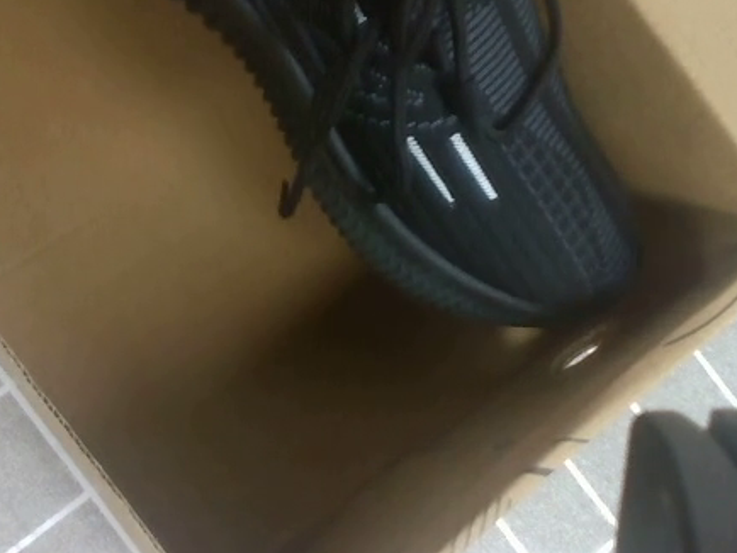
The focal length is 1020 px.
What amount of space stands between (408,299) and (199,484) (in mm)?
111

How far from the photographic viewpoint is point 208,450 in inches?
14.74

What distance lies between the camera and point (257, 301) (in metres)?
0.393

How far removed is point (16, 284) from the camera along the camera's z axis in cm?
36.6

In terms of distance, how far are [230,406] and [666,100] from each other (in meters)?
0.186

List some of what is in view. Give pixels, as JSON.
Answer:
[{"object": "shoe", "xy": [491, 201]}]

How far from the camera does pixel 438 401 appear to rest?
40.7cm

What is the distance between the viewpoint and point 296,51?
285 millimetres

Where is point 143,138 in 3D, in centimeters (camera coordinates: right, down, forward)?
(-8.7, -5.4, 39.2)

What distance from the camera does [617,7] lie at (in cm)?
32.7

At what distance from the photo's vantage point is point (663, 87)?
1.087ft

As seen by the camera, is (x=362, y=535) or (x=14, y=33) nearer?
(x=362, y=535)

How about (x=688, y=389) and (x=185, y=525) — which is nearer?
(x=185, y=525)

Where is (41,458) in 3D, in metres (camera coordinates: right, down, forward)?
(-0.116, 0.065, 0.358)

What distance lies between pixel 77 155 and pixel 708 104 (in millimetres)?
222

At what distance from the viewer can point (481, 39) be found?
288 mm

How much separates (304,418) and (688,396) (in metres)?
0.170

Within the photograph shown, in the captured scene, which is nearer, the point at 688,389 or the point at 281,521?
the point at 281,521
